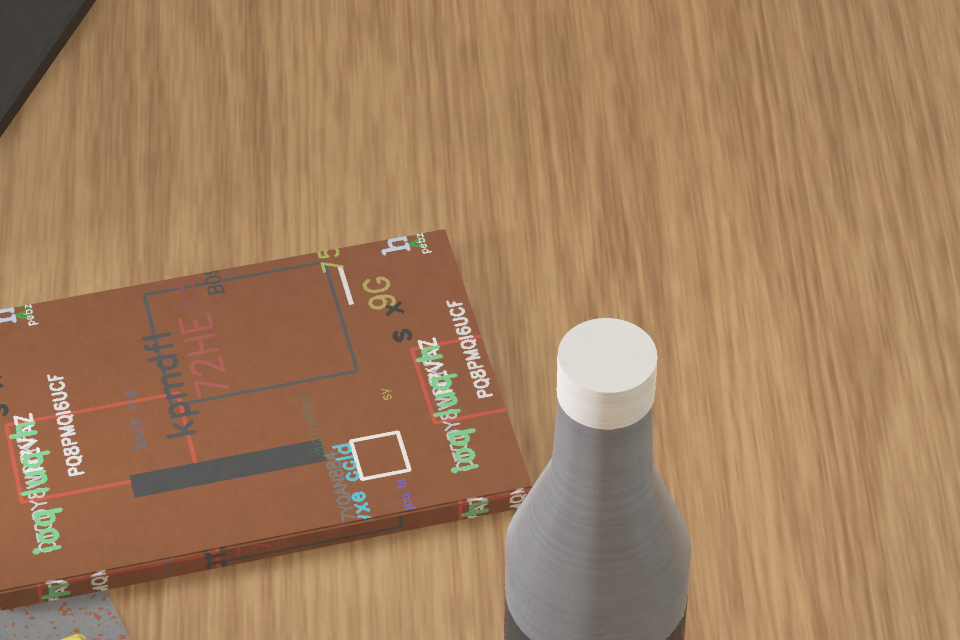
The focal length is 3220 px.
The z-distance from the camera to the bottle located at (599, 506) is 1.0 meters.
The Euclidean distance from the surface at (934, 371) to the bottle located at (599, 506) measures 0.3 meters.
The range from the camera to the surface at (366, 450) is 1.2 meters.
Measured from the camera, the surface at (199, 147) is 1.4 meters away.
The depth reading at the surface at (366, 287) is 1.3 meters.
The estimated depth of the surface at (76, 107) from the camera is 1.4 meters.
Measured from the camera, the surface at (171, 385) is 1.3 meters away.
